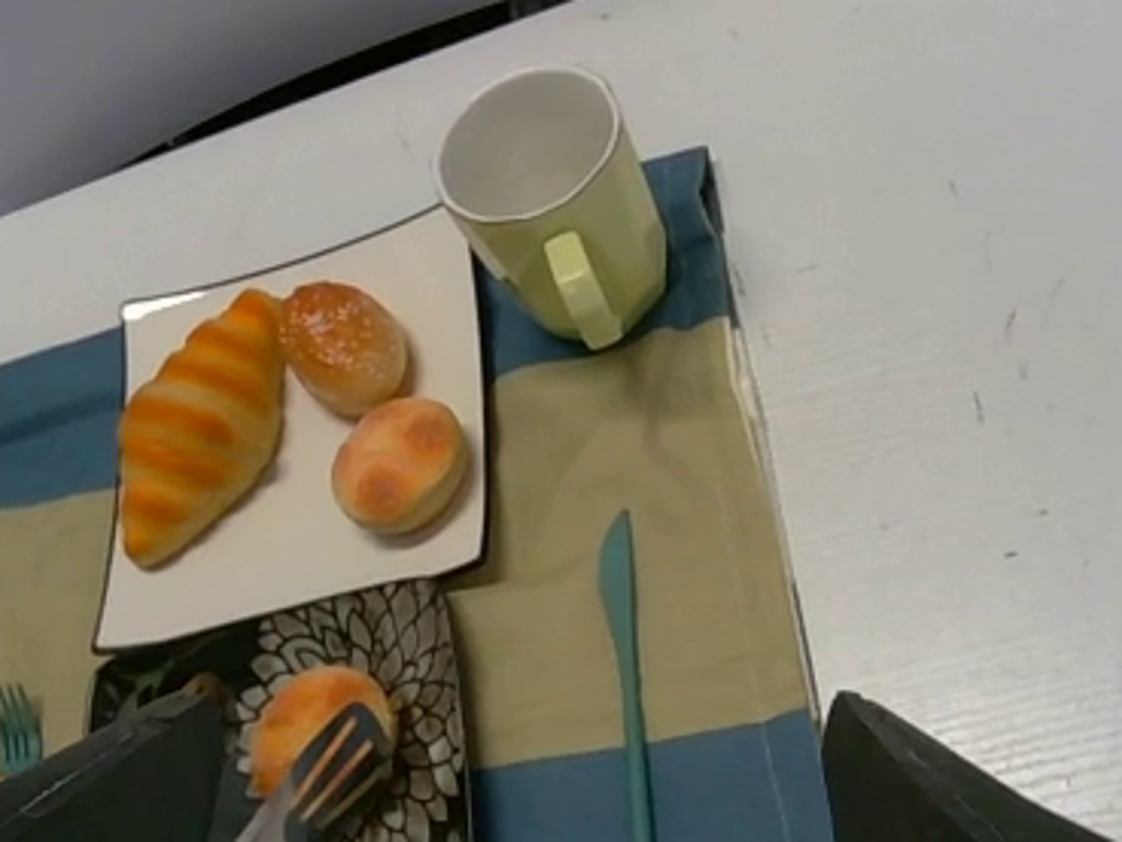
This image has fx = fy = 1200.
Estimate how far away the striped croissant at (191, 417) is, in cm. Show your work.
Actual size ≈ 7.0 cm
Opposite edges: (154, 380), (255, 481)
Size in pixels = √((255 - 154)² + (481 - 380)²) = 143 px
Distance from the camera = focal length × actual size / size in pixels = 1200 × 7.0 / 143 = 58.7 cm
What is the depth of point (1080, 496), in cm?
47.1
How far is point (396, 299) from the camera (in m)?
0.614
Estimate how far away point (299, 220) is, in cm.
68.9
